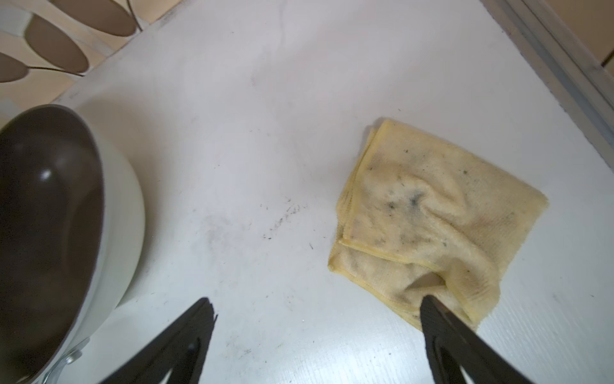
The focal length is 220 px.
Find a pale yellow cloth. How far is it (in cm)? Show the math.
Position in the image: (438, 216)
Edge pixels: (388, 305), (468, 152)
Size in pixels = sqrt((468 - 388)^2 + (305 - 152)^2) = 173 px
Actual size ≈ 15.9 cm
Distance from the camera = focal length * actual size / size in pixels = 220 * 15.9 / 173 = 20.2 cm
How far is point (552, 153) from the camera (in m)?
0.196
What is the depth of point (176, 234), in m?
0.293
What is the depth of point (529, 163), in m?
0.199
